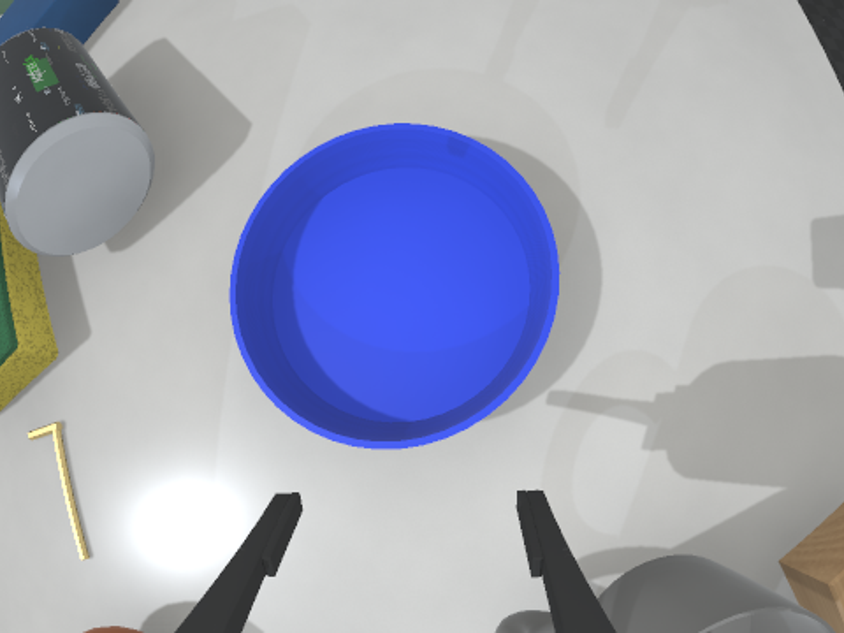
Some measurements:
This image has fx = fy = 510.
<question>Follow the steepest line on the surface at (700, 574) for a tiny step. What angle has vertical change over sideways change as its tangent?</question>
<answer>88°</answer>
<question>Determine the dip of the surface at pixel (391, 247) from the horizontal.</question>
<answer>0°</answer>
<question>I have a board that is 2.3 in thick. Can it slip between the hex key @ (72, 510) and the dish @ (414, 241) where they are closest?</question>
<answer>Yep</answer>
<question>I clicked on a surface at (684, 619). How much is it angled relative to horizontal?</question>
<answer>90°</answer>
